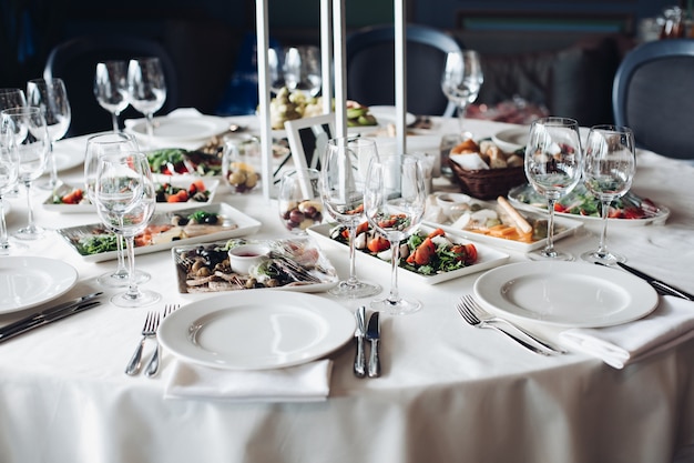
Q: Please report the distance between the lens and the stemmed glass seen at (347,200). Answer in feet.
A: 6.0 feet
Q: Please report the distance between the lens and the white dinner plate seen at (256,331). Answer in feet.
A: 5.6 feet
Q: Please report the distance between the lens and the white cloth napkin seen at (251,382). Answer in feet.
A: 5.2 feet
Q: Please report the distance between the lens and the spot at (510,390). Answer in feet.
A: 5.4 feet
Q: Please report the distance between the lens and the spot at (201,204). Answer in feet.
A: 7.4 feet
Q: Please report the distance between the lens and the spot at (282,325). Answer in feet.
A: 5.7 feet
